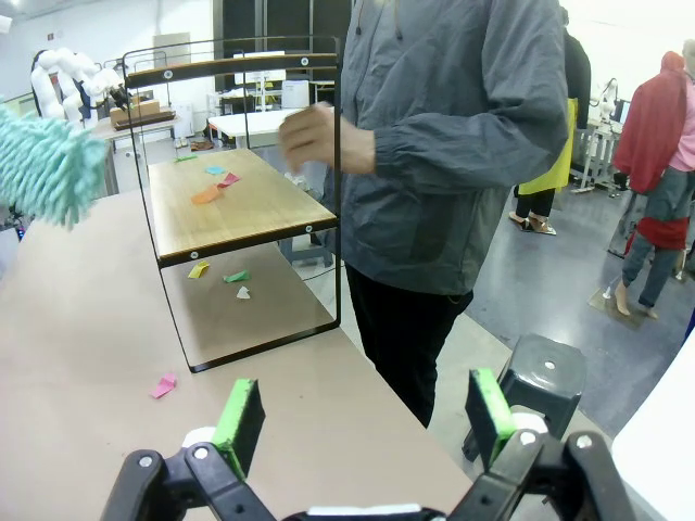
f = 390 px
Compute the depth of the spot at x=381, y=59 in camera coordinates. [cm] 54.0 centimeters
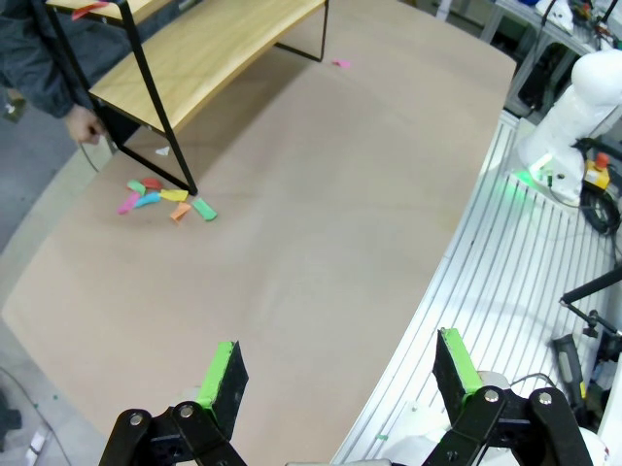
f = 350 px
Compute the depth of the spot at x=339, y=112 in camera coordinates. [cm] 64.6 centimeters
